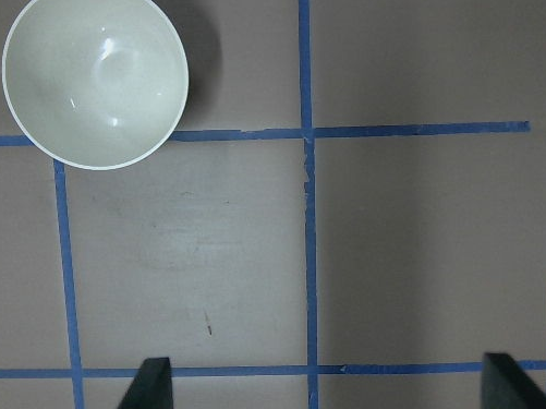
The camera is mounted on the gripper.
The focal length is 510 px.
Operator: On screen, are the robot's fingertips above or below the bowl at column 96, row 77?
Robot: below
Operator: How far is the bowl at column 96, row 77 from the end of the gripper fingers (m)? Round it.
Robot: 0.39 metres
